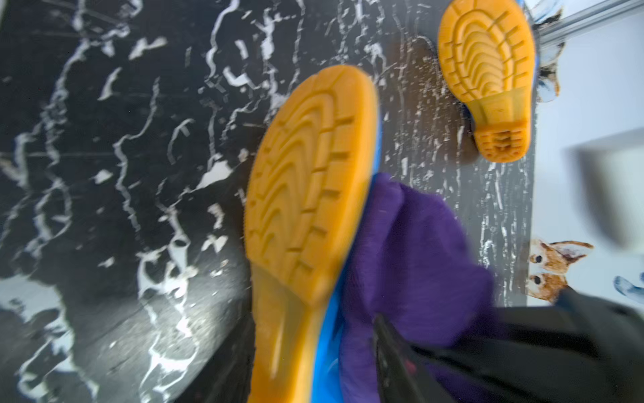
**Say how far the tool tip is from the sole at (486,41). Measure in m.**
approximately 0.328 meters

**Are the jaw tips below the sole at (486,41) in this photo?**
yes

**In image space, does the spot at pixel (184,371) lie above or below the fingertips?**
below

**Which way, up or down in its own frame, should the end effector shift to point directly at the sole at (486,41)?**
up

